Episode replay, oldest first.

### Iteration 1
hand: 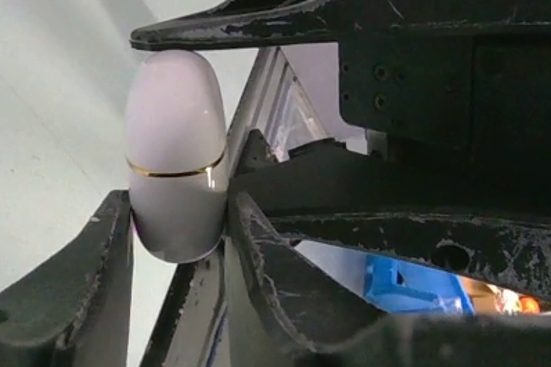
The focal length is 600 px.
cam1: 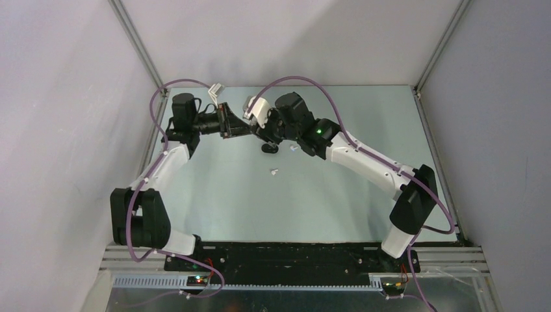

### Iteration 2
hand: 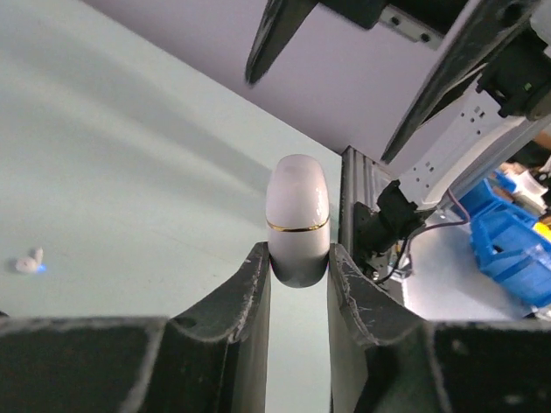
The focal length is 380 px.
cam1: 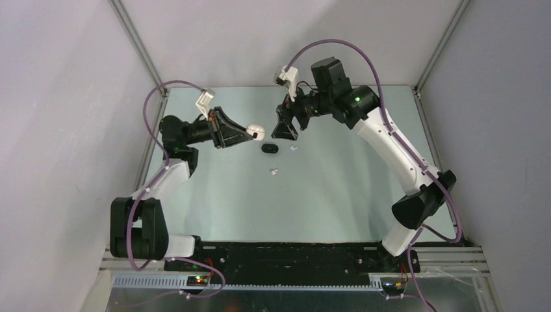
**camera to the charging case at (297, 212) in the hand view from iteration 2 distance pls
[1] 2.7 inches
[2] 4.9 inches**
2

